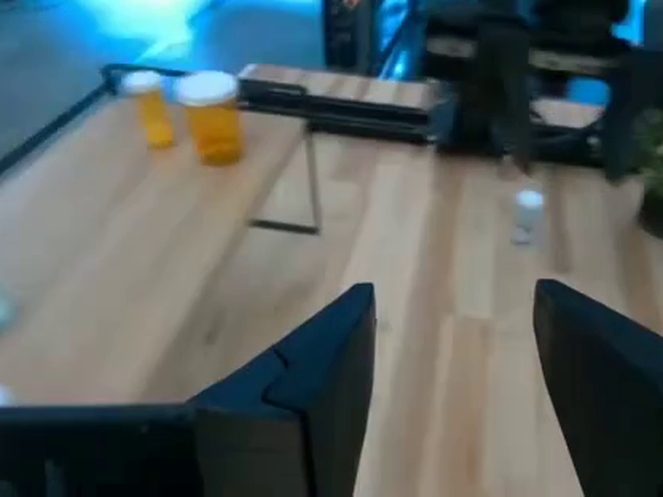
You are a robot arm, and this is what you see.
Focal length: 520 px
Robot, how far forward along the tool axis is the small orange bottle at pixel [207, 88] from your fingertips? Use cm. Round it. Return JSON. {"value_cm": 31}
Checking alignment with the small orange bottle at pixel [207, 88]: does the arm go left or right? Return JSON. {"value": "left"}
